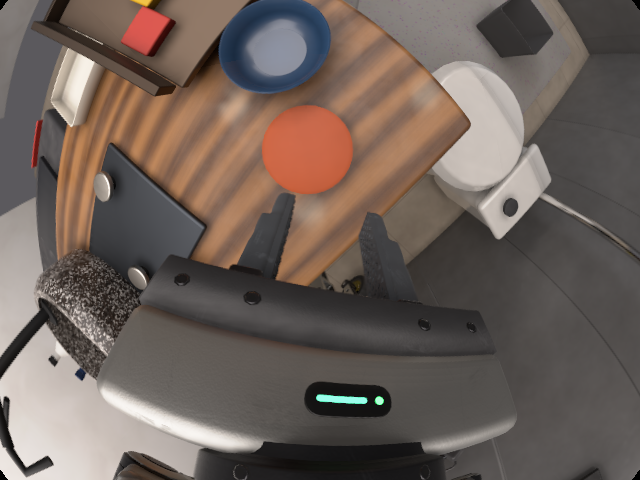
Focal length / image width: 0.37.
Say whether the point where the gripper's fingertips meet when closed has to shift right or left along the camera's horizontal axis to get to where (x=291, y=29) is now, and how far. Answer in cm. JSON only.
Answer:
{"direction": "left", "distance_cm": 3.9}

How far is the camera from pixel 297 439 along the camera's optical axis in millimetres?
33

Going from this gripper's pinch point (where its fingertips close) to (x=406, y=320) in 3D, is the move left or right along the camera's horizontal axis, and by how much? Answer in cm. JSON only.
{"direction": "right", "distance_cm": 2.0}

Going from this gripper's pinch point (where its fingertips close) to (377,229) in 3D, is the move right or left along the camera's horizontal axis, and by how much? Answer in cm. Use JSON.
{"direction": "right", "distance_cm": 2.7}

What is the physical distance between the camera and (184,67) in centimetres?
18.7

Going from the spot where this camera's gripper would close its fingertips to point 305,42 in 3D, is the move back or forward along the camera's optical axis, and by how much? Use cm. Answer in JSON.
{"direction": "forward", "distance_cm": 5.5}

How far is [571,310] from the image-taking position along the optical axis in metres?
0.432

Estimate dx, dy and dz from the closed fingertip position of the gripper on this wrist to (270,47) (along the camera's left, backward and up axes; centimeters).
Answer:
(6.4, -5.8, 21.1)

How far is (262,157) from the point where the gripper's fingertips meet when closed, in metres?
0.175

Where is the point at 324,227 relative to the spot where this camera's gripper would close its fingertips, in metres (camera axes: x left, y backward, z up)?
(-0.001, -0.169, 0.002)

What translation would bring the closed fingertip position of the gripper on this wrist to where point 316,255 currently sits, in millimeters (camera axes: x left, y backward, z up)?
(11, -189, -38)

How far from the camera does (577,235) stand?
1.701 feet

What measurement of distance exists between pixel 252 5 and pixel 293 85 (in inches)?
4.51

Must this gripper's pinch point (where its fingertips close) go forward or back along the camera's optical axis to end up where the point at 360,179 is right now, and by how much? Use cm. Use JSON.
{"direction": "forward", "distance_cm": 13.7}

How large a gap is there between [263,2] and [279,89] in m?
0.113

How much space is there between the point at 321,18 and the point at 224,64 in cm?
11.3

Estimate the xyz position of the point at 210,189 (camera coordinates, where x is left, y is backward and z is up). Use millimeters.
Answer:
(153, -302, 70)

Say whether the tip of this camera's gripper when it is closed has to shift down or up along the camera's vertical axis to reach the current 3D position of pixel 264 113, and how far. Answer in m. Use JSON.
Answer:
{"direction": "up", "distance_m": 0.139}

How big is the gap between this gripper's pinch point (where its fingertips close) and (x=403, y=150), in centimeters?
18.0

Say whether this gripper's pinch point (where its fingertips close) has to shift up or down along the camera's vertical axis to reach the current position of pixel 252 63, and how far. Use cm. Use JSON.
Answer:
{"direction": "up", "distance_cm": 19.3}
